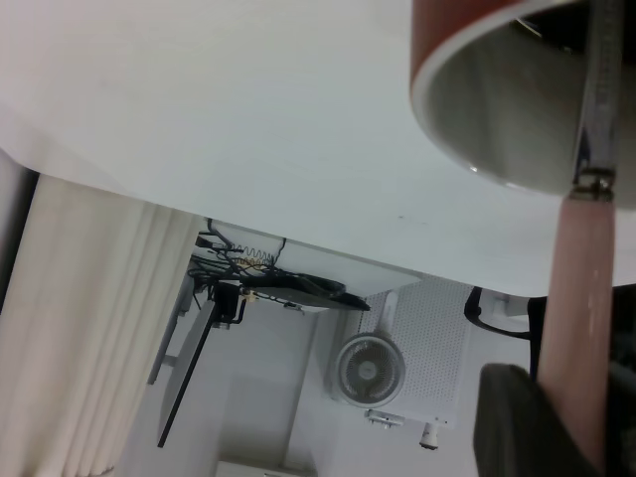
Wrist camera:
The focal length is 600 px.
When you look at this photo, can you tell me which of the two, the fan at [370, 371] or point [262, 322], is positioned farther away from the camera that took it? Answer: point [262, 322]
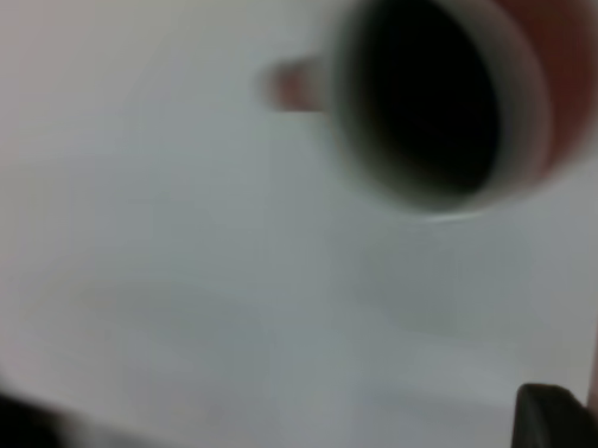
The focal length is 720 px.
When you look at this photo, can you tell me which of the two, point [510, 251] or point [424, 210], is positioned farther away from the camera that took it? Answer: point [510, 251]
